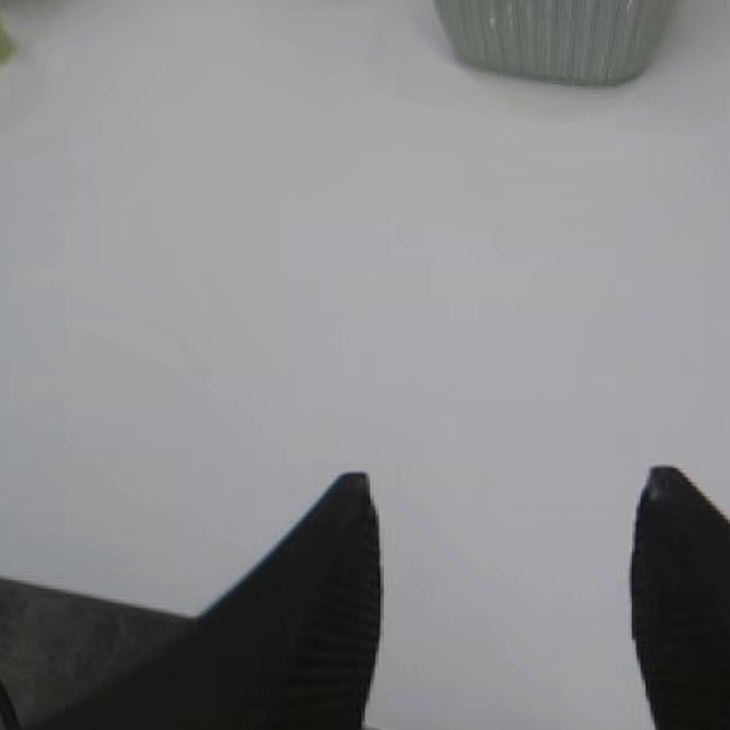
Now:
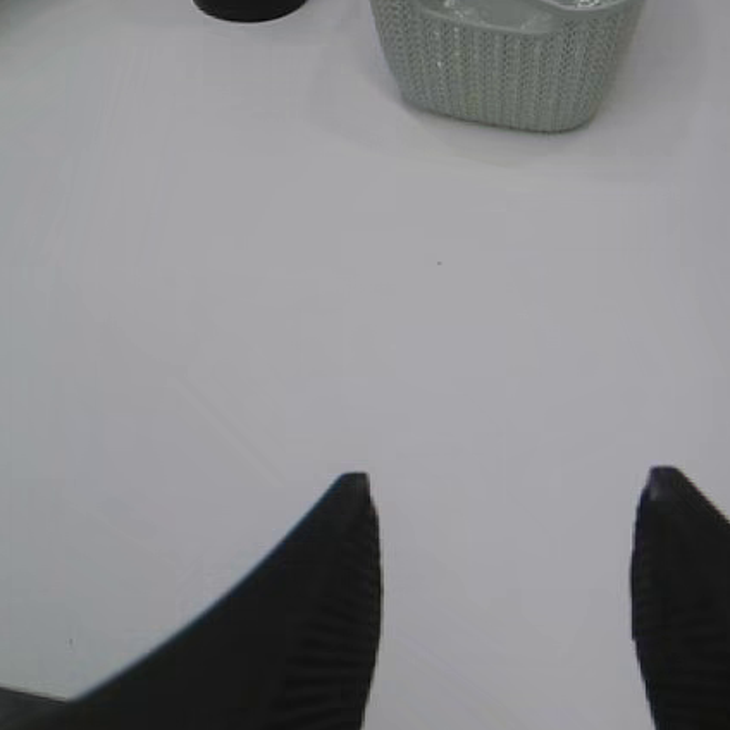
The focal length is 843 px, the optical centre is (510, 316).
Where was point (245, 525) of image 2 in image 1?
[321, 468]
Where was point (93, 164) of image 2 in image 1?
[165, 129]
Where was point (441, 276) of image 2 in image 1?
[498, 231]
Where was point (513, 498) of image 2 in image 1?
[572, 442]
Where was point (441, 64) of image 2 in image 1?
[494, 21]
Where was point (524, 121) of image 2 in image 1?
[576, 75]
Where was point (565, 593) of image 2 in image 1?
[622, 530]
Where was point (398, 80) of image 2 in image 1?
[452, 37]
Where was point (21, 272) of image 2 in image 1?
[104, 235]
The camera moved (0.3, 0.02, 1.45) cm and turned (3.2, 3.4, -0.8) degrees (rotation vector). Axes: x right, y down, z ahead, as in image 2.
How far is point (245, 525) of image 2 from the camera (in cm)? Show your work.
In image 1: (321, 468)
Lens distortion: small
With the camera's turn undone = (321, 468) rotated by (-3.2, -3.4, 0.8) degrees = (263, 517)
Shift in x = 263 - 245 = 18 px
Pixels from centre = 263 - 510 = -247 px
Depth = (focal length * move right - pixels from centre * move ahead) / shift = (843 * 0.3 - (-247) * 1.45) / 18 = (252.9 - (-358.15)) / 18 = 611.05 / 18 = 33.9 cm
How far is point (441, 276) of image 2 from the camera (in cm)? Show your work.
In image 1: (498, 231)
Lens distortion: small
With the camera's turn undone = (498, 231) rotated by (-3.2, -3.4, 0.8) degrees = (449, 278)
Shift in x = 449 - 441 = 8 px, too small to triangulate
Depth ≈ 42.9 cm
